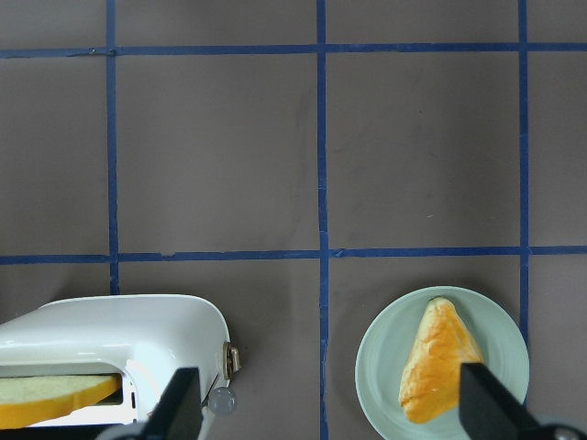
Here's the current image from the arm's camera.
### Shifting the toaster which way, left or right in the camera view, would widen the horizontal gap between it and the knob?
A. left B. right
A

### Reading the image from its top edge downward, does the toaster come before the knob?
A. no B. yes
B

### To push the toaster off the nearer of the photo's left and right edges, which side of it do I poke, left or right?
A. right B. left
A

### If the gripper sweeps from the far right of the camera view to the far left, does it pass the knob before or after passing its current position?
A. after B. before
A

